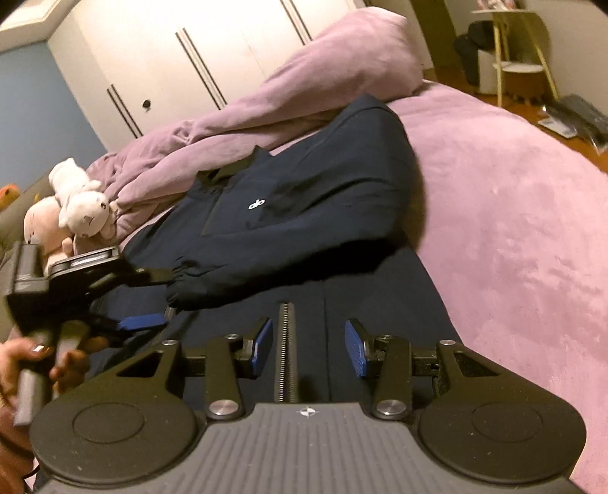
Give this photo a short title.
Dark jacket on a pink bed
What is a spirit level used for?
A spirit level is used to check whether a surface is perfectly horizontal or vertical.
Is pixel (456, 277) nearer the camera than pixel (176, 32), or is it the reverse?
Of pixel (456, 277) and pixel (176, 32), nearest the camera position is pixel (456, 277).
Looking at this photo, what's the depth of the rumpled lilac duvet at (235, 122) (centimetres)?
The range from the camera to the rumpled lilac duvet at (235, 122) is 64.8 cm.
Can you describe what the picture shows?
A dark navy jacket lies partly folded on a pink bed, with gripper jaws in the foreground, a hand holding another device at the left, and plush toys and white wardrobe doors behind.
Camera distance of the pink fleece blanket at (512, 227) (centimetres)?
The distance between the lens and the pink fleece blanket at (512, 227) is 19.1 cm.
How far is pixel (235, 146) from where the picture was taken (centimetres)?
Pixel (235, 146) sits 66.5 cm from the camera.
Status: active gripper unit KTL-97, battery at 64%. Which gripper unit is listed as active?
The active gripper unit is KTL-97.
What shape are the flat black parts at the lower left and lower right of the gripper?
They are rounded, almost like discs.
